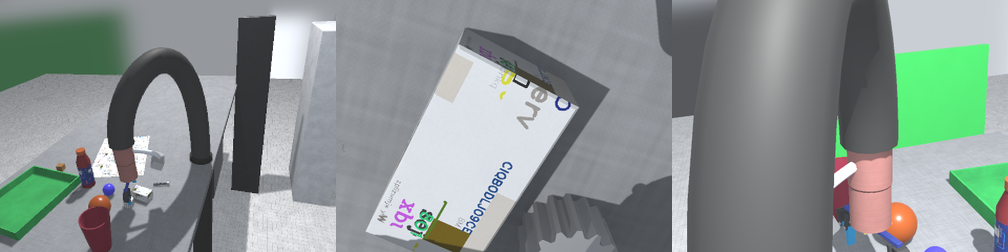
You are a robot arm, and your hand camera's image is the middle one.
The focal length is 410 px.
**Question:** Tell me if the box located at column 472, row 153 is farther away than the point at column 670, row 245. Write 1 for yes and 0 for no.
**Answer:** 0

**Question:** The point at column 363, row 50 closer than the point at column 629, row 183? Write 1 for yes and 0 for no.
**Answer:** 1

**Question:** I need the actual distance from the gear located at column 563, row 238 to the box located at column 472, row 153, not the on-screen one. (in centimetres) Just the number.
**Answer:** 4.3

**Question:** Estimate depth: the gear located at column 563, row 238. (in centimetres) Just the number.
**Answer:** 13.0

